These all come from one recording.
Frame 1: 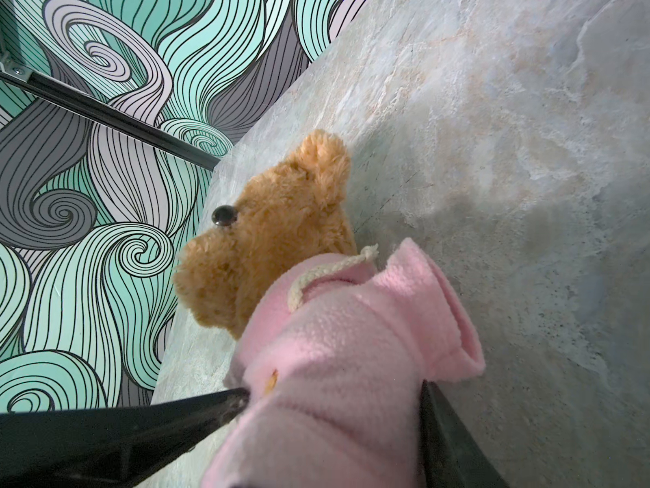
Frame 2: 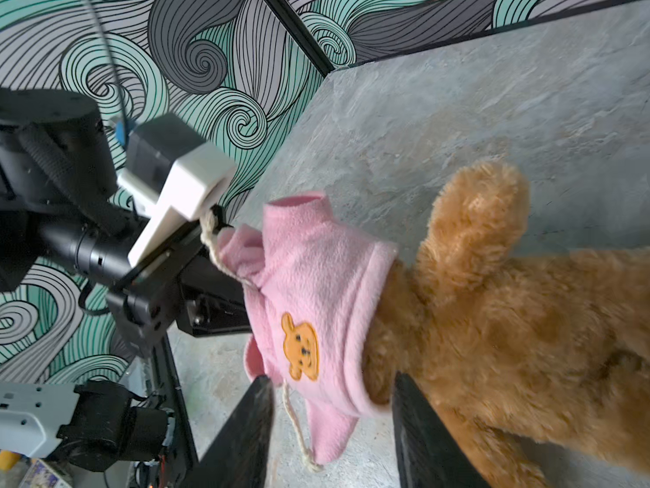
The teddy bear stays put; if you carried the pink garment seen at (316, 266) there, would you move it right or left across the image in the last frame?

right

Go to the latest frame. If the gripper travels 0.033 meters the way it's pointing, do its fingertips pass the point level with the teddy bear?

no

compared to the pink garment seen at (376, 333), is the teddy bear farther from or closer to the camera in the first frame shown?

farther

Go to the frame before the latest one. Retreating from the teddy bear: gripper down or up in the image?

down

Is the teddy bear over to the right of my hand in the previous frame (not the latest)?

no

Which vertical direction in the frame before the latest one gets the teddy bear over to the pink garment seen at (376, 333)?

down

